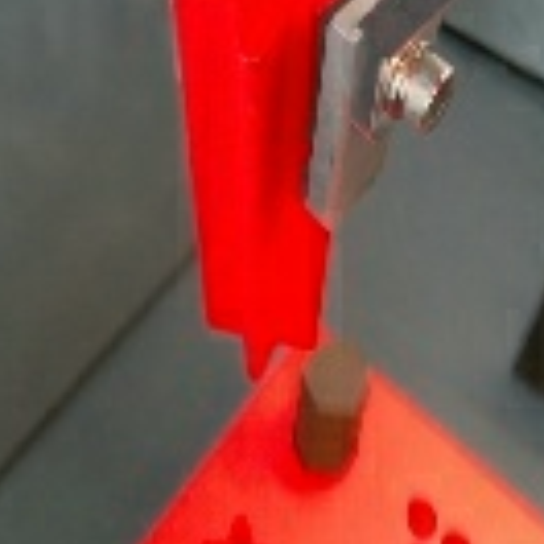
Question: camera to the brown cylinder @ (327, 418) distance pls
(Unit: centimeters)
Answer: 30.5

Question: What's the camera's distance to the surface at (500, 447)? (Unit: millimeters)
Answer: 410

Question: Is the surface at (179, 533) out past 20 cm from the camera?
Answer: Yes

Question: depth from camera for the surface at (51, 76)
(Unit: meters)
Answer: 0.402

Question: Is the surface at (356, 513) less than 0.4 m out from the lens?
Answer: Yes

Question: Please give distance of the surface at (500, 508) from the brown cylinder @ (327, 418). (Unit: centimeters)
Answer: 10.3

